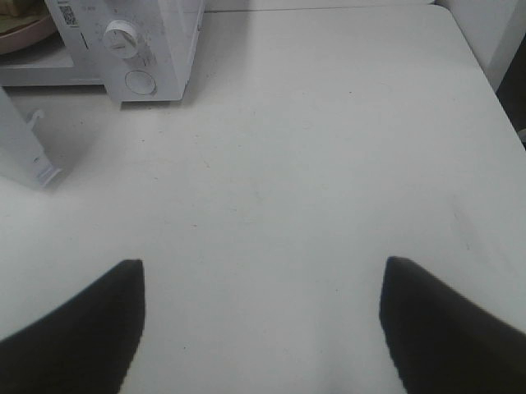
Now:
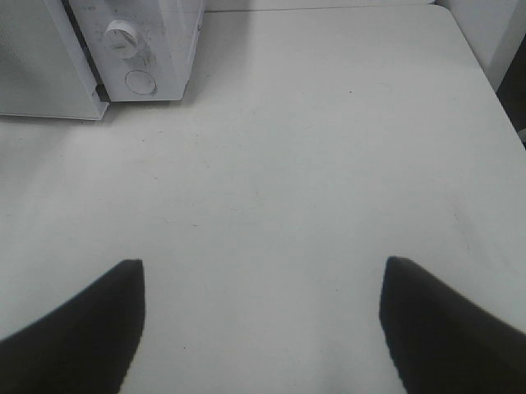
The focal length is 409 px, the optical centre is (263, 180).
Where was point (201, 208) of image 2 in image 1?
[201, 208]
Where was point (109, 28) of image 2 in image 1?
[109, 28]
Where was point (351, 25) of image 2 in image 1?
[351, 25]
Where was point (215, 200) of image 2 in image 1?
[215, 200]
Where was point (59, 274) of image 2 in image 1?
[59, 274]
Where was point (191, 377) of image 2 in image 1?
[191, 377]
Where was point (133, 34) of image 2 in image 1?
[133, 35]
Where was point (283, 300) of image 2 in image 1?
[283, 300]
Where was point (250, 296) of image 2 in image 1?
[250, 297]
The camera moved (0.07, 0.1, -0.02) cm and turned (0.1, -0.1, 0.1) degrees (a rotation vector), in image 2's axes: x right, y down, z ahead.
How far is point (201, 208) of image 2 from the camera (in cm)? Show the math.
In image 1: (201, 208)
Lens distortion: small
With the camera's turn undone = (201, 208) rotated by (-0.1, 0.1, -0.1) degrees = (202, 209)
Shift in x = 202 - 201 = 1 px, too small to triangulate
Depth by eye ≈ 43.7 cm
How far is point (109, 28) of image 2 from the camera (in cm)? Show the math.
In image 1: (109, 28)
Lens distortion: small
With the camera's turn undone = (109, 28) rotated by (-0.1, 0.1, -0.1) degrees = (110, 29)
Shift in x = 110 - 109 = 1 px, too small to triangulate
Depth by eye ≈ 43.1 cm
